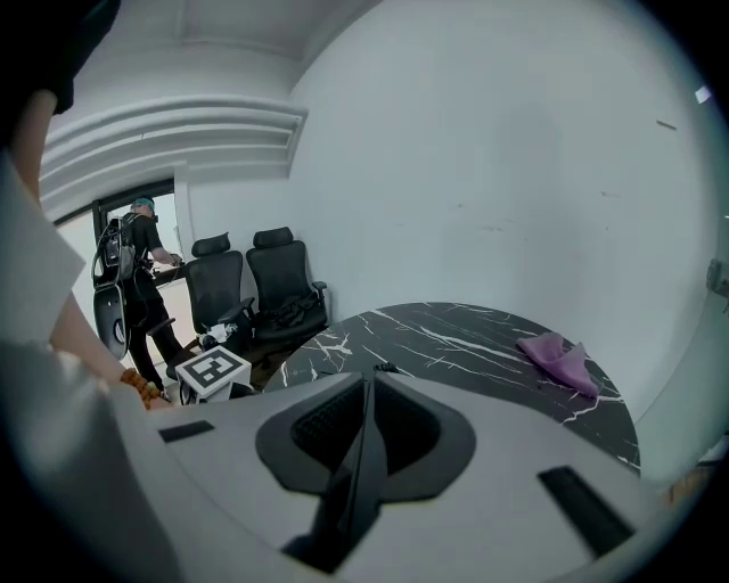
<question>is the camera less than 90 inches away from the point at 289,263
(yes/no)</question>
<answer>yes</answer>
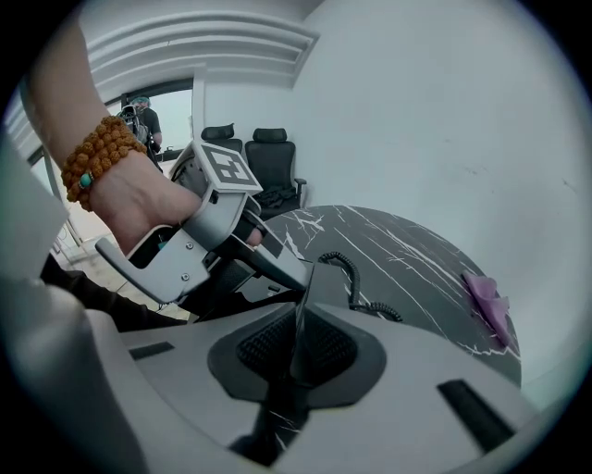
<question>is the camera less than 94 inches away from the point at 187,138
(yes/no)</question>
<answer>yes</answer>
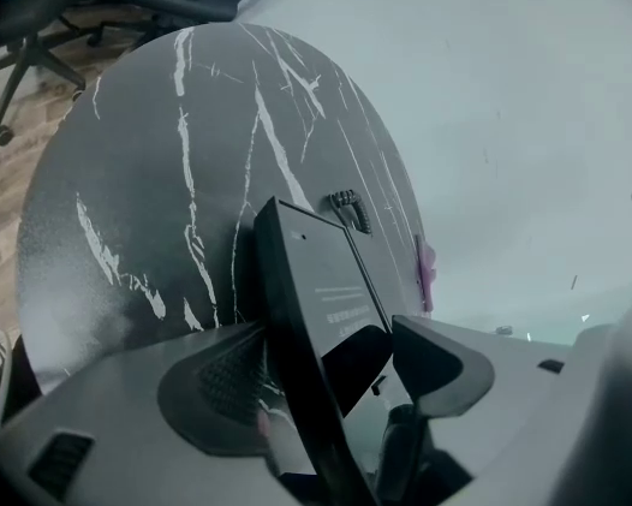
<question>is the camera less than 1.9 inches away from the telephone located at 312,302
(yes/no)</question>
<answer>no</answer>
